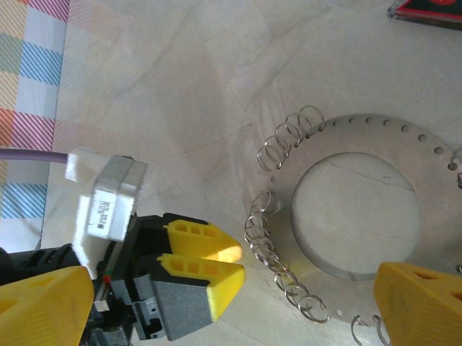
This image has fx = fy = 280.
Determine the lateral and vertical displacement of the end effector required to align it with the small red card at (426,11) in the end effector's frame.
Shift 11.8 cm to the right and 8.6 cm up.
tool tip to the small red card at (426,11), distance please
The gap is 19.4 cm.
